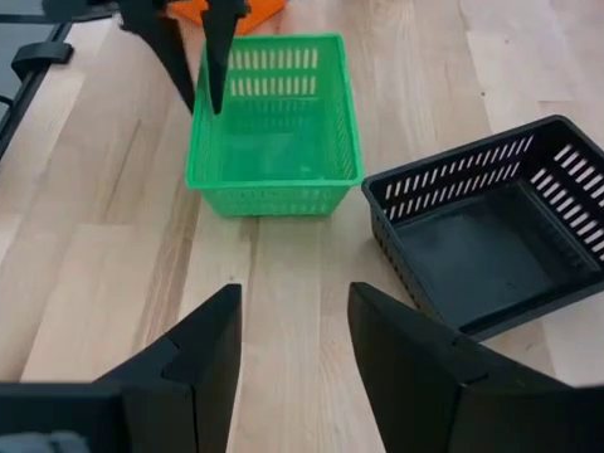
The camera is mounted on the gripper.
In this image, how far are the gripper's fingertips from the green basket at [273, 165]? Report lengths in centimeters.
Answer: 22.8
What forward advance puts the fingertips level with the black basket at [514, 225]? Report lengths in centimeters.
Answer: 17.4
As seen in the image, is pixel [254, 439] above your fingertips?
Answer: no
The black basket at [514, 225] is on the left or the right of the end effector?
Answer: right
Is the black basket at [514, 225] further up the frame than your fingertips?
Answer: yes
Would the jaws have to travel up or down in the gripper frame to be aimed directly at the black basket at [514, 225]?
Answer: down
